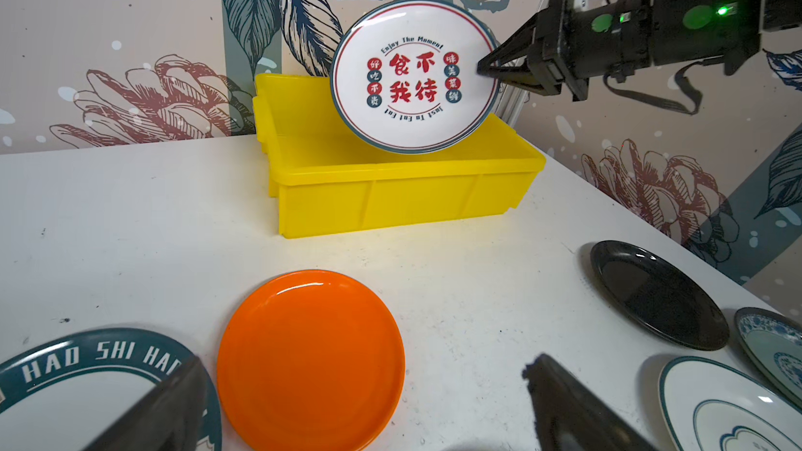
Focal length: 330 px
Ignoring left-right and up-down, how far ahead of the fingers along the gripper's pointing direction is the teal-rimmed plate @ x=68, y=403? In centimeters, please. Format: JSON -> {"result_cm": 7.3}
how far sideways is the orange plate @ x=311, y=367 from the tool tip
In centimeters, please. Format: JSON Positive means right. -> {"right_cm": -4.5}
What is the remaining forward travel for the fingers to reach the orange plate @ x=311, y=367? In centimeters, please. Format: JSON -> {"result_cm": 11.6}
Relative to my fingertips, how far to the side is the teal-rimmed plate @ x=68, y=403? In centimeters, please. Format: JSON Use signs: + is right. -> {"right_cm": -20.3}
